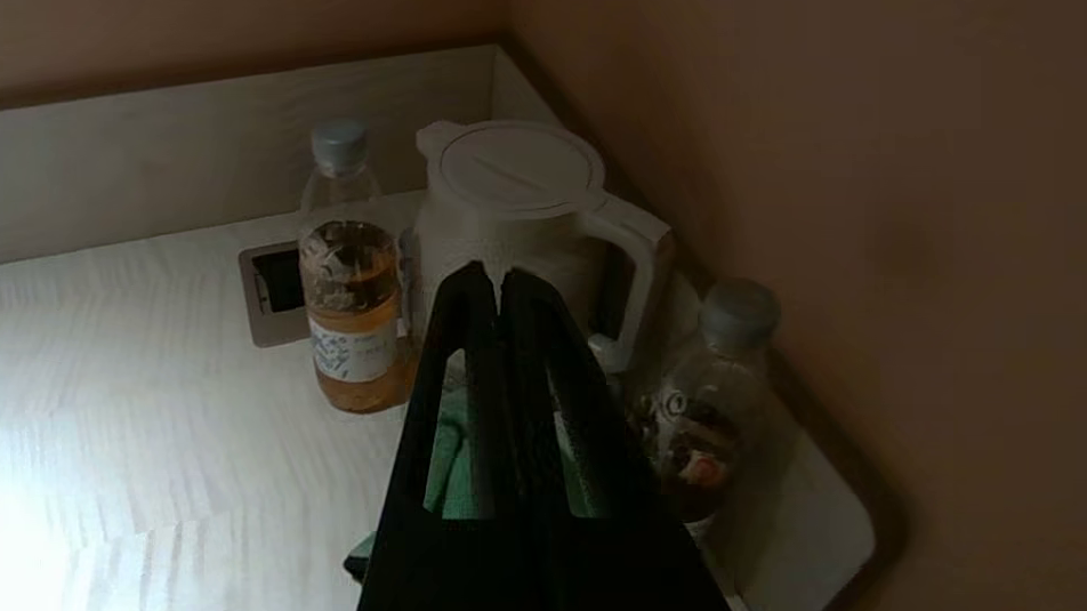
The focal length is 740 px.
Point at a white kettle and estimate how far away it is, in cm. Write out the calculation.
Position in the image: (520, 210)
Endpoints: (421, 211), (667, 270)
Apparent span = sqrt((667 - 421)^2 + (270 - 211)^2) = 253 px
Real span: about 16.4 cm
Distance from the camera = focal length * real span / apparent span = 740 * 16.4 / 253 = 48.0 cm
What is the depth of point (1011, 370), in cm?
28.4
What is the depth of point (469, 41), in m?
0.682
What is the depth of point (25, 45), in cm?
57.5
